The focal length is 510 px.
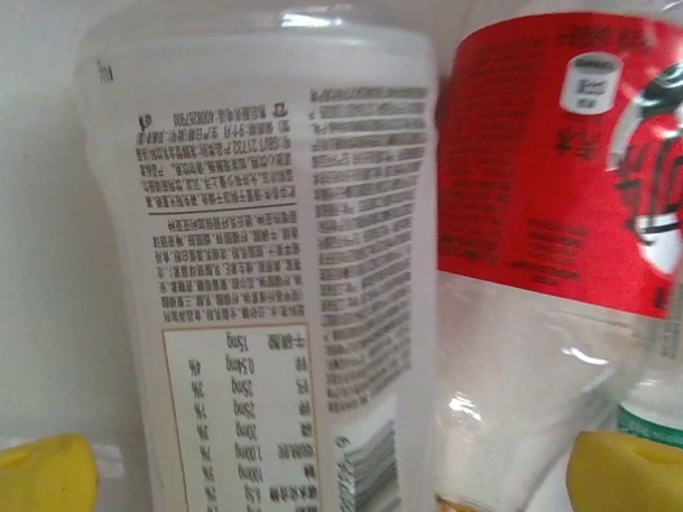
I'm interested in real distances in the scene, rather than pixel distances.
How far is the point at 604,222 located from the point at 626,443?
51 mm

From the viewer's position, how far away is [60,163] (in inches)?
4.53

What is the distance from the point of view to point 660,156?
0.12 meters

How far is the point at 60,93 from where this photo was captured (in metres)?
0.11

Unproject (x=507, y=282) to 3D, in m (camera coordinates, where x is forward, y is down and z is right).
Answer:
(0.119, 0.006, 0.038)

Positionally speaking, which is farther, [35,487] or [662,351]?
[662,351]

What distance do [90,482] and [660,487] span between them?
0.303 feet

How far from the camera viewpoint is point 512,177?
0.12 metres

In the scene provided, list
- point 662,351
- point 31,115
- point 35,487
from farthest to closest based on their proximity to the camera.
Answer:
1. point 662,351
2. point 31,115
3. point 35,487

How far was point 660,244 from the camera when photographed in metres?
0.12

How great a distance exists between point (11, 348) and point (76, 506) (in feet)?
0.15

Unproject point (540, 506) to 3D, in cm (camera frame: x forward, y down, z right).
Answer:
(22.4, 11.0, 8.7)

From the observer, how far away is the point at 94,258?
0.397ft

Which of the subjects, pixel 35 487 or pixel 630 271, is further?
pixel 630 271

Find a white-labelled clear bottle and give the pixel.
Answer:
(270,296)

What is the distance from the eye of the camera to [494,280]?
12.1 cm

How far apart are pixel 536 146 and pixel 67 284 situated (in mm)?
114

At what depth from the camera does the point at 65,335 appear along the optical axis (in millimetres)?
120
